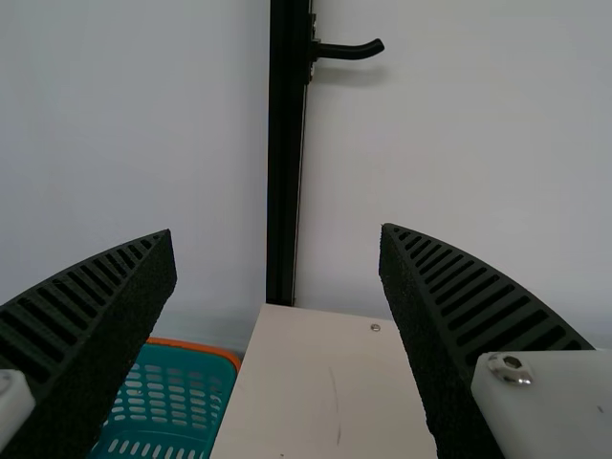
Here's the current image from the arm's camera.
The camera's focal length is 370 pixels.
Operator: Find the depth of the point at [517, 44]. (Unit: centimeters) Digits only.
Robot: 41.5
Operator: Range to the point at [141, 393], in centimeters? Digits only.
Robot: 57.6
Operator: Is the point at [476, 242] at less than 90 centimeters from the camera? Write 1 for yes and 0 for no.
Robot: 1
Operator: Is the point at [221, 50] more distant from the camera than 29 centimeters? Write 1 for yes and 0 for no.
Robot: 1
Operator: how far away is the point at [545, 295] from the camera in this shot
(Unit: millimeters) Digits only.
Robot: 574
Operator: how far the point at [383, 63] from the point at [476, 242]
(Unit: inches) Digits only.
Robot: 11.3
